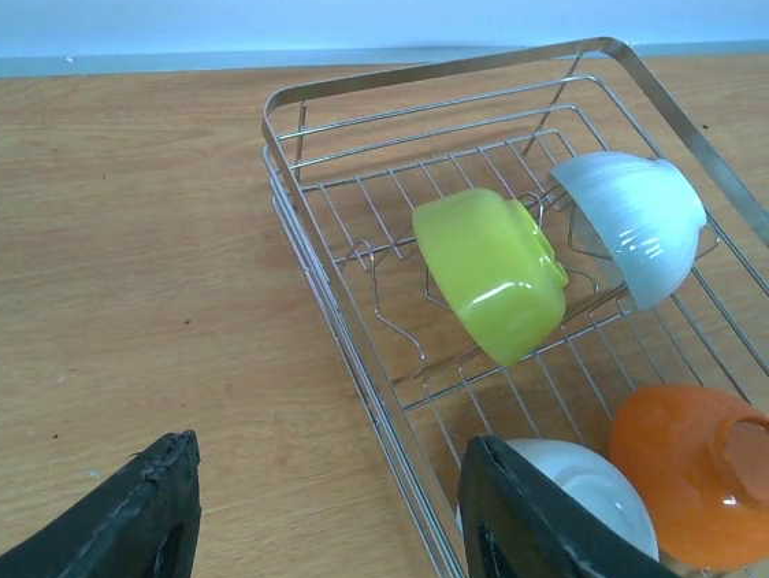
In the gripper's forward direction, the gap from the tips to the yellow-green bowl @ [500, 277] measures 184 millimetres.
The left/right displacement of the dish rack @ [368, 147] relative to the tool tip is 29 millimetres right.
Relative to the end effector, the white bowl @ [639, 203] falls on the right.
The approach-axis offset between the TCP and the dish rack is 383 millimetres.
To be level with the white bowl @ [639, 203], the gripper must still advance 256 millimetres.
